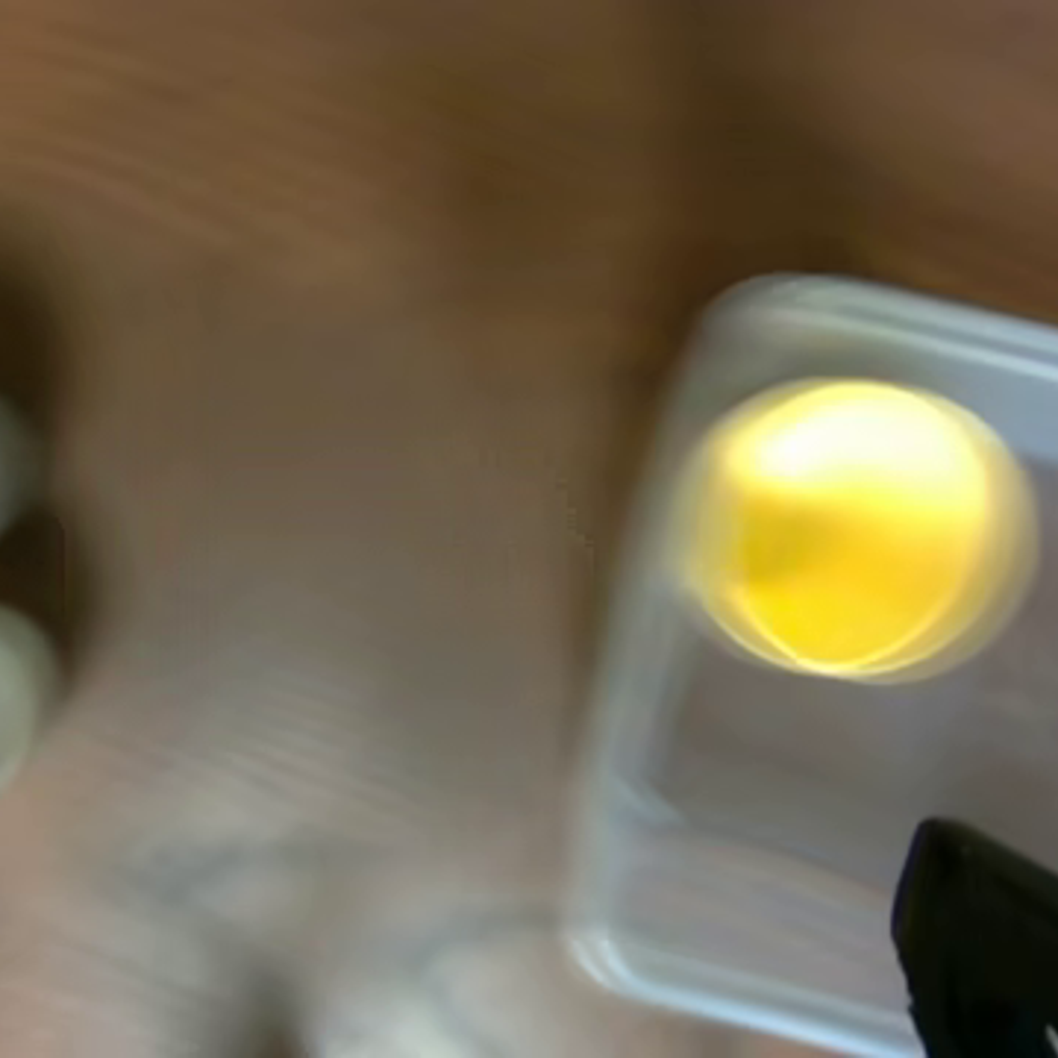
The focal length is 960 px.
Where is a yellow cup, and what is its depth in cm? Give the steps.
Pixel: (862, 509)
Endpoints: (844, 677), (872, 382)
Size in pixels = √((872 − 844)² + (677 − 382)²) = 296 px
Actual size ≈ 7.6 cm
Depth = focal length × actual size ÷ size in pixels = 960 × 7.6 ÷ 296 = 24.6 cm
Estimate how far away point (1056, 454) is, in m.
0.327
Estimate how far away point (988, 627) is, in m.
0.330
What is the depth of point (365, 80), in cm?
32.7
